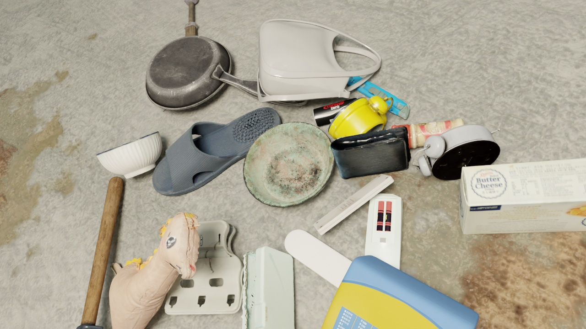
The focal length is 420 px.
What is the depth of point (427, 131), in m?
0.634
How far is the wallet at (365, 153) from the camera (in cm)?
64.2
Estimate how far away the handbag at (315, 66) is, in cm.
75.0
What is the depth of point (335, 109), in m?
0.716
